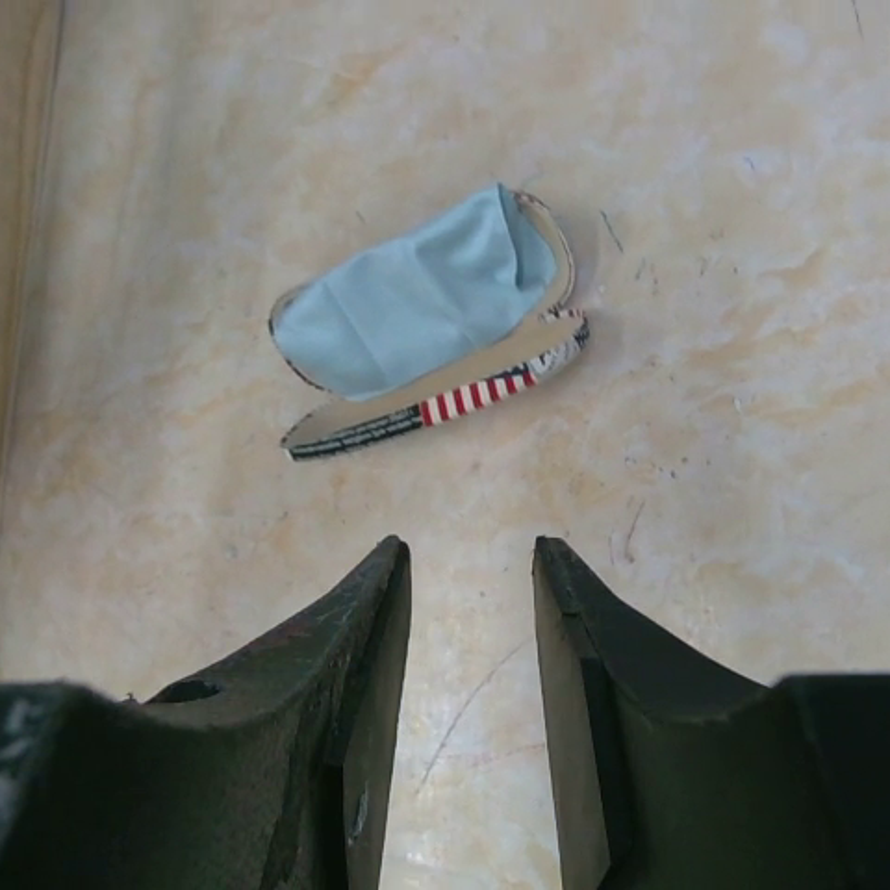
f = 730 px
how far is the light-blue cloth at <412, 297> in front of gripper along the direction its pointing
Use meters.
0.193 m
If I wanted my jaws lined up with the flag-print case at <440, 401>, how far would I slide sideways? Use meters.
left: 0.018 m
Approach-axis distance from fingertips to the flag-print case at <440, 401>, please. Use meters.
0.133 m
Horizontally speaking, is the light-blue cloth at <412, 297> right of the tool tip? Write 1 for yes and 0 for no.
0
